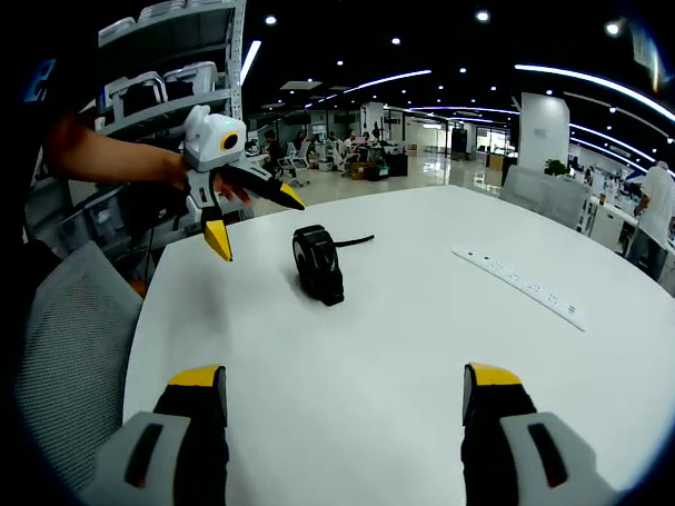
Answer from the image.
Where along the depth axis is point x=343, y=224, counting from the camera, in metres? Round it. 0.57 m
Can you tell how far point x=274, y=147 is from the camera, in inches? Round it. 187 in
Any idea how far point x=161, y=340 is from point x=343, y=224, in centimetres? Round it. 46 cm
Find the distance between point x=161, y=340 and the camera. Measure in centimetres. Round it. 24 cm
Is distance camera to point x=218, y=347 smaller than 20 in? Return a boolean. True
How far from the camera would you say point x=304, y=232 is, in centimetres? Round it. 32 cm
